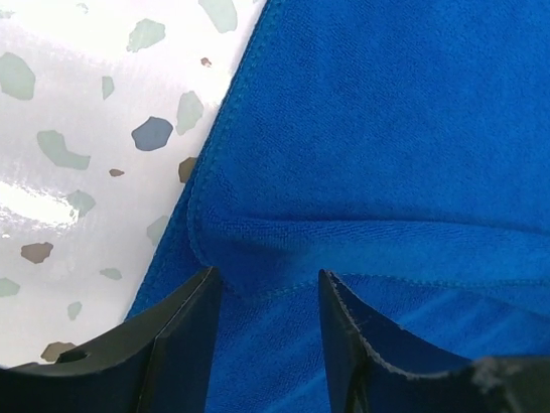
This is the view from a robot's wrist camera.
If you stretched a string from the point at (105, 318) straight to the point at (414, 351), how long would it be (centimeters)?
13.8
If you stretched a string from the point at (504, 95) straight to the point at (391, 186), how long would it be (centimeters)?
7.3
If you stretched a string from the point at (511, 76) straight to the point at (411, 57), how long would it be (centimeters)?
5.6
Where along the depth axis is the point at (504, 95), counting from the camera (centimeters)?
18.6
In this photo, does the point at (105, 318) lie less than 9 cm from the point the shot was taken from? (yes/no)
No
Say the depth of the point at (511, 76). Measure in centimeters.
18.5
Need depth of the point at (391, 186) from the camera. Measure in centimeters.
18.2
